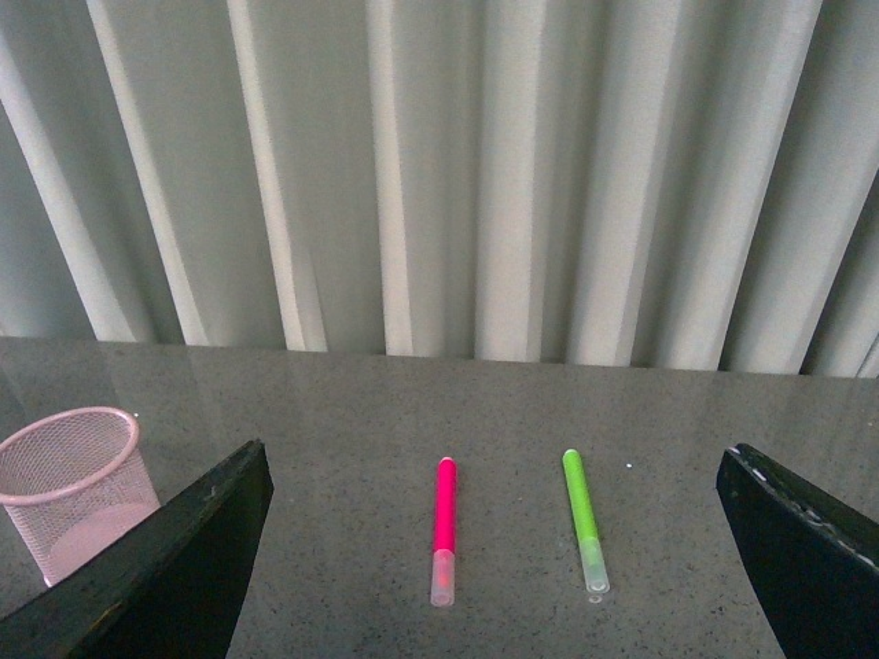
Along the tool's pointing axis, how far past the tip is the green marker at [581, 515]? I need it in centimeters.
about 22.2 centimeters
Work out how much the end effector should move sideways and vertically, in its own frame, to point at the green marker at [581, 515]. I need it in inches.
right: 4.0 inches / down: 10.4 inches
